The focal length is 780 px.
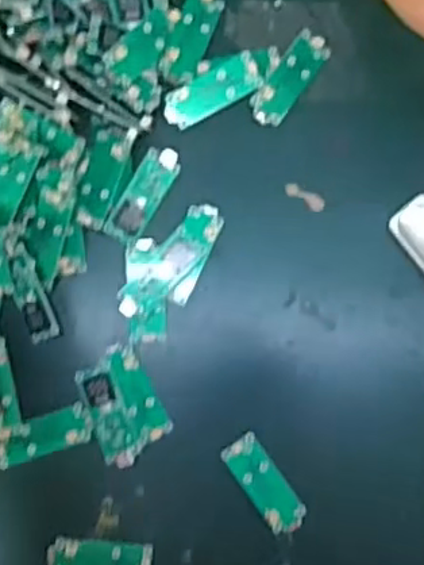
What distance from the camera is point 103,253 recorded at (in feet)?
1.318

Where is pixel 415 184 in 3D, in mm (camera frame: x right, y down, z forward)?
(105, -50, 407)

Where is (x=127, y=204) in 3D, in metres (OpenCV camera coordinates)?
(-0.043, -0.039, 0.401)

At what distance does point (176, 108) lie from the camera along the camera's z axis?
0.406 meters

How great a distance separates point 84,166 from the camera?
15.72 inches

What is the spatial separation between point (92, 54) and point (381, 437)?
0.802ft

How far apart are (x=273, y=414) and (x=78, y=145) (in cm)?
17.0

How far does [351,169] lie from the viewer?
1.339 feet

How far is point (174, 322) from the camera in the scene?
1.313 ft

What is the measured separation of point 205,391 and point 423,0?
0.207m

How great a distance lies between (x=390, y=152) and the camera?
409 millimetres

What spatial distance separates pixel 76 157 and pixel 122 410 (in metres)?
0.129

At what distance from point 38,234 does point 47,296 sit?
0.104 ft

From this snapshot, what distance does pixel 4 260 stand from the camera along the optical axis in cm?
39.3

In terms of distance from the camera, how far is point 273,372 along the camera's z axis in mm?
403

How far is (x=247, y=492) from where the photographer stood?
1.280ft

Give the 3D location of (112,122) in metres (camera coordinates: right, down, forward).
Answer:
(-0.050, -0.080, 0.397)

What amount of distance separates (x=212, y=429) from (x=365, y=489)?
0.300 feet
